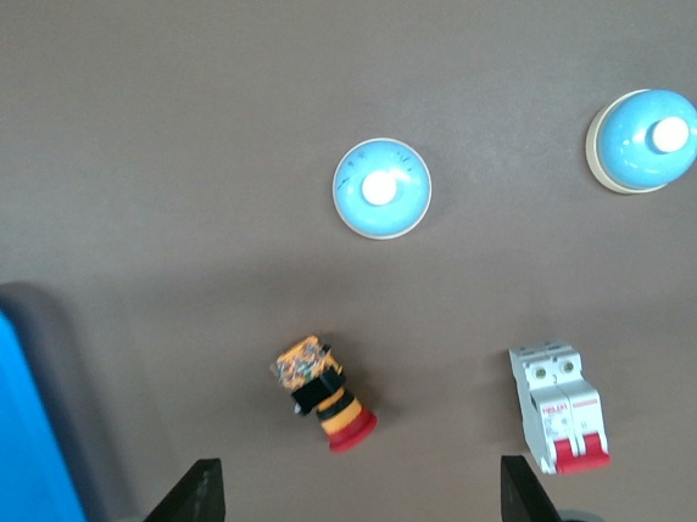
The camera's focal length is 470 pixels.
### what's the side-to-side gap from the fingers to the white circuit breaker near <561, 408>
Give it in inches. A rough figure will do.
right by 4

